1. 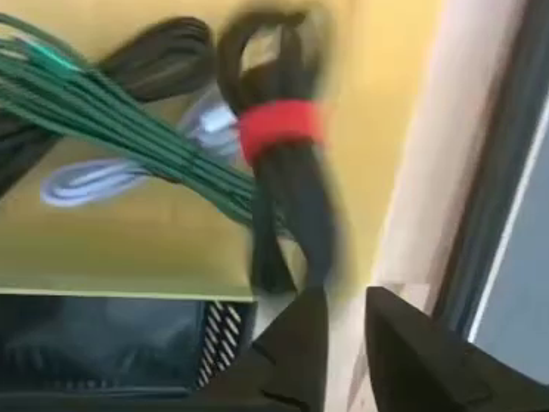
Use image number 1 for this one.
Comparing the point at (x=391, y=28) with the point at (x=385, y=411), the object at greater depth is the point at (x=391, y=28).
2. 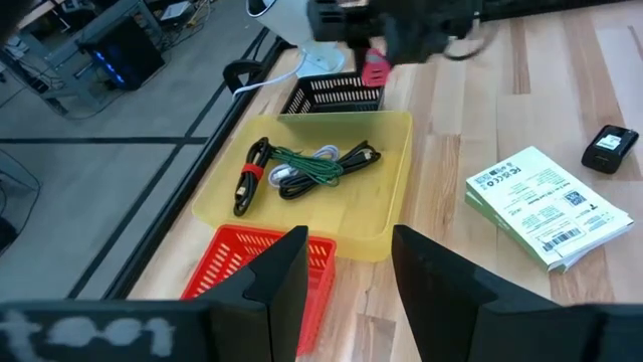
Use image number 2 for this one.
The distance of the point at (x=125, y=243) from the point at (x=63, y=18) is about 2.30 m.
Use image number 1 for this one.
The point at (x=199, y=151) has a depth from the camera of 0.22 m.
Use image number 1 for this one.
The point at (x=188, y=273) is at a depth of 0.22 m.
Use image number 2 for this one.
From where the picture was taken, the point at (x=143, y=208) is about 1.84 m away.
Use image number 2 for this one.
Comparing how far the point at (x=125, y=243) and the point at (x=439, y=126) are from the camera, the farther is the point at (x=125, y=243).
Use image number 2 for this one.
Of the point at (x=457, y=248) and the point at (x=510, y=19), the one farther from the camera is the point at (x=510, y=19).
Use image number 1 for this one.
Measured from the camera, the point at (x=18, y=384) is 0.26 m away.
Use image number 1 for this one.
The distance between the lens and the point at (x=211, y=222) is 0.26 m.
